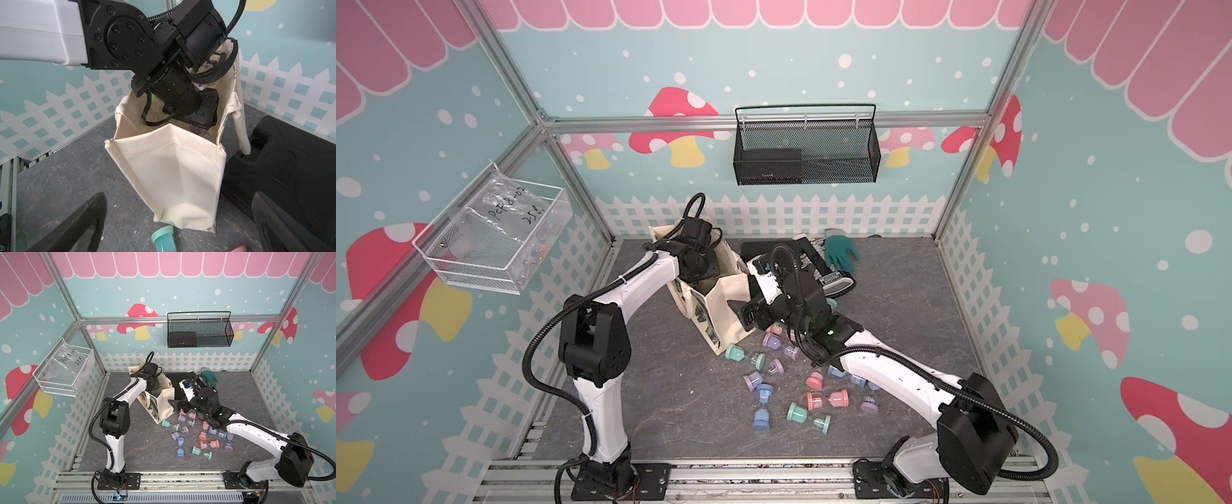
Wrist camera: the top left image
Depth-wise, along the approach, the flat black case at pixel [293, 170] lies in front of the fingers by 16.6 cm.
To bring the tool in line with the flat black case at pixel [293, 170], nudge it right.
